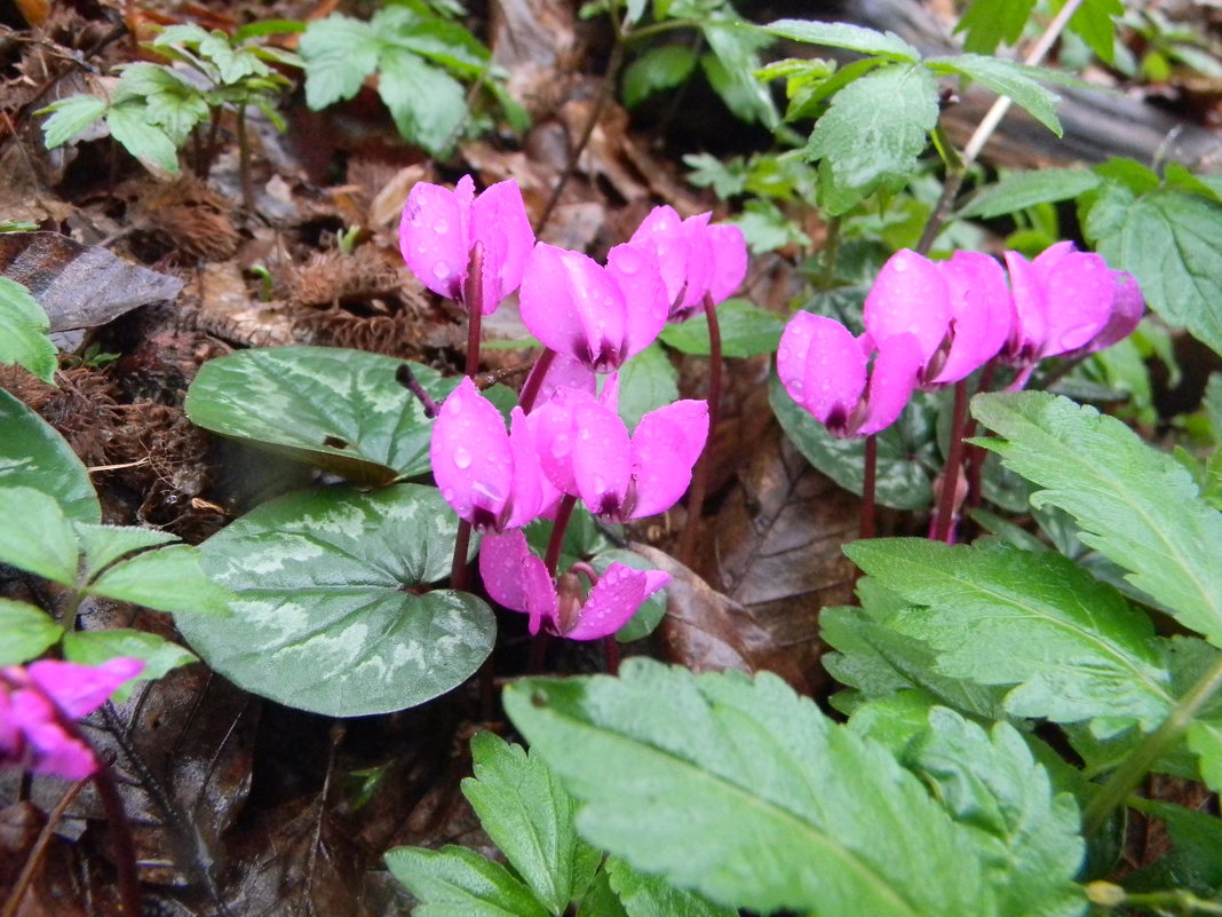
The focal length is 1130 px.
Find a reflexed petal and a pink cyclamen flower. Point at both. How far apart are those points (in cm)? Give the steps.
Reflexed petal: at (471, 456), depth: about 13.5 cm
Pink cyclamen flower: at (562, 594), depth: about 14.8 cm
Difference in the image plane: about 2.1 cm
Depth difference = 14.8 - 13.5 = 1.3 cm
Distance = sqrt(difference in the image plane^2 + depth difference^2) = sqrt(2.1^2 + 1.3^2) = 2.5 cm
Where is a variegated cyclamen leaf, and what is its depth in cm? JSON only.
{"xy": [342, 601], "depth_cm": 15.1}
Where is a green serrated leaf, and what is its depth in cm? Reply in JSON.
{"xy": [1025, 629], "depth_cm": 13.1}
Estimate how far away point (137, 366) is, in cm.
18.5
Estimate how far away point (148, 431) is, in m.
0.173
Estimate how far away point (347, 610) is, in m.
0.149
